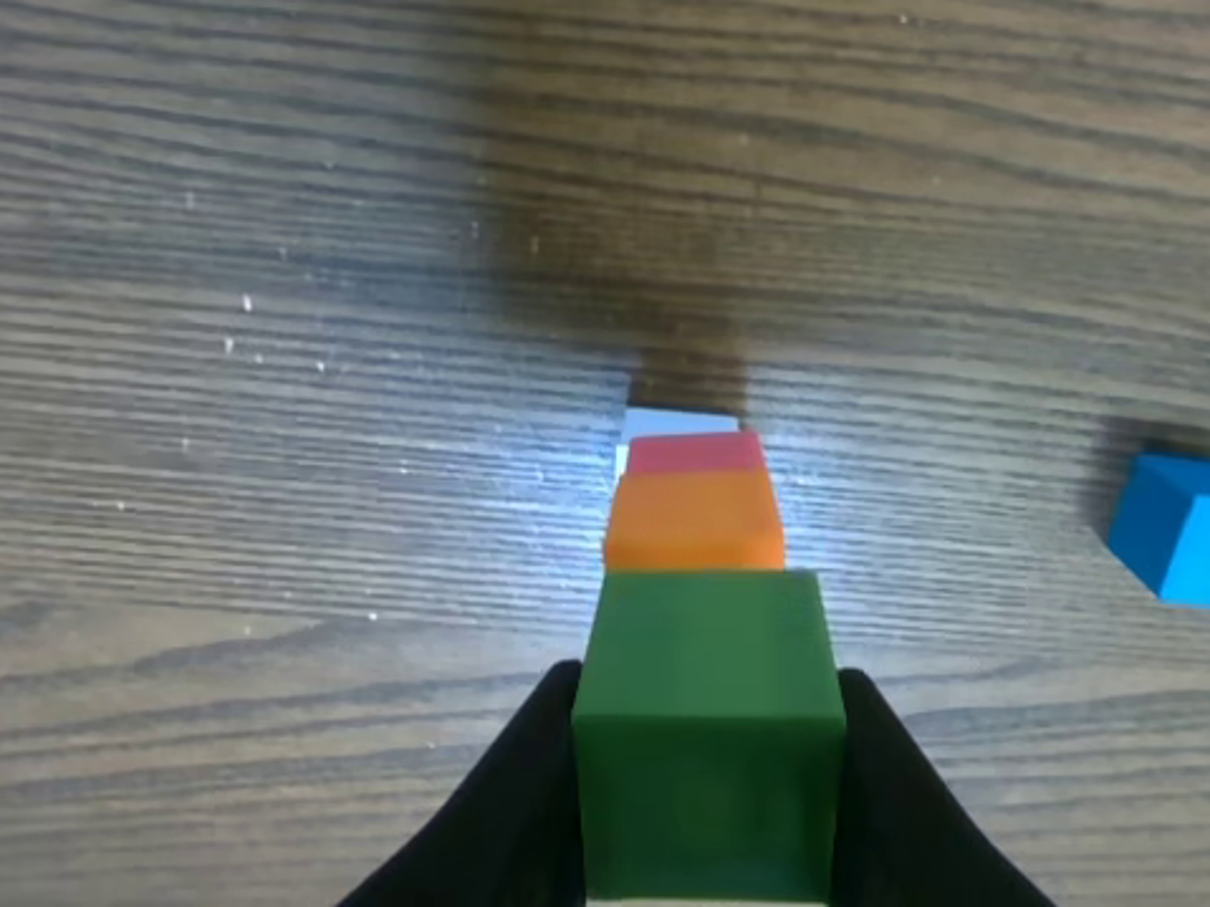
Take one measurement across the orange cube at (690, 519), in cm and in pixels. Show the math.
Real size ≈ 2.6 cm
Opposite edges: (611, 522), (778, 517)
Apparent size = √((778 - 611)² + (522 - 517)²) = 167 px
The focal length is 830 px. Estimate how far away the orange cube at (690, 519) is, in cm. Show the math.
Distance = focal length × real size / apparent size = 830 × 2.6 / 167 = 12.9 cm
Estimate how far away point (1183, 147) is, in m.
0.172
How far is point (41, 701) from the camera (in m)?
0.216
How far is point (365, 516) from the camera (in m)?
0.199
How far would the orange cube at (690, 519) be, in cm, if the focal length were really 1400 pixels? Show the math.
Distance = focal length × real size / apparent size = 1400 × 2.6 / 167 = 21.8 cm
